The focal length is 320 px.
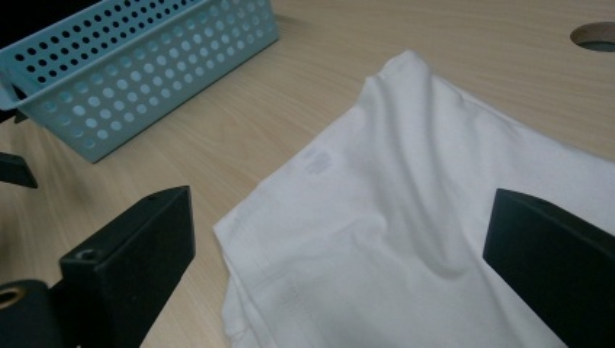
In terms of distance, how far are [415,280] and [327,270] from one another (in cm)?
4.5

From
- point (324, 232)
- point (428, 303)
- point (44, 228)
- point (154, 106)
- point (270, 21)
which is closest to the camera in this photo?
point (428, 303)

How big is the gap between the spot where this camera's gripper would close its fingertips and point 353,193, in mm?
90

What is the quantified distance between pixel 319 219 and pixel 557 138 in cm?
17.2

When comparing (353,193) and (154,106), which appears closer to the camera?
(353,193)

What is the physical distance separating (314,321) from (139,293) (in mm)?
110

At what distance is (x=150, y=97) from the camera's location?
33.3 centimetres

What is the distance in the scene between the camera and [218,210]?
0.245 m

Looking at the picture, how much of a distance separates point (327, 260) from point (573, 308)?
12.0cm

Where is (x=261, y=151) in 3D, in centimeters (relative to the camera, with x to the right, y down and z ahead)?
(-4.0, -2.0, 27.8)

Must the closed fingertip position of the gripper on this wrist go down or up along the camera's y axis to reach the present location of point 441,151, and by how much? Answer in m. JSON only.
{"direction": "up", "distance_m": 0.021}

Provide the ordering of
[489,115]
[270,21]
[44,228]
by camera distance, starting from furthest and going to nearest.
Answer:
[270,21]
[44,228]
[489,115]

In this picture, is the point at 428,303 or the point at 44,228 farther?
the point at 44,228

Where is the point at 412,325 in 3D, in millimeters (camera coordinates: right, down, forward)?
(49, 70, 144)

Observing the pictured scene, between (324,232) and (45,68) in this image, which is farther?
(45,68)

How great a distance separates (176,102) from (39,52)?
216 mm

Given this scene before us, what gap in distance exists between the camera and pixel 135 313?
0.199 ft

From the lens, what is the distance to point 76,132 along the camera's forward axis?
0.989 feet

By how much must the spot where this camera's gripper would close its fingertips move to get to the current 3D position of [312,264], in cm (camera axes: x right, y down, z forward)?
(-0.6, 4.3, 6.0)

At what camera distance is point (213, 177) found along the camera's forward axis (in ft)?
0.887

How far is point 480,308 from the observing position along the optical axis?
0.467ft

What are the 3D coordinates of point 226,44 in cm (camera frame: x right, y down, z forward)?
(-9.3, -15.1, 36.5)

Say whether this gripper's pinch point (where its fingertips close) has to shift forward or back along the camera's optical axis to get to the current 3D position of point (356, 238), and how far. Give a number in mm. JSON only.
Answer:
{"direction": "forward", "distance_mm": 67}

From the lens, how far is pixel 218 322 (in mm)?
186

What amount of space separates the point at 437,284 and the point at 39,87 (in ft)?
1.710

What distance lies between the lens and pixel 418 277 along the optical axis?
16.1cm

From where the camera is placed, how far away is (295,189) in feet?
0.707
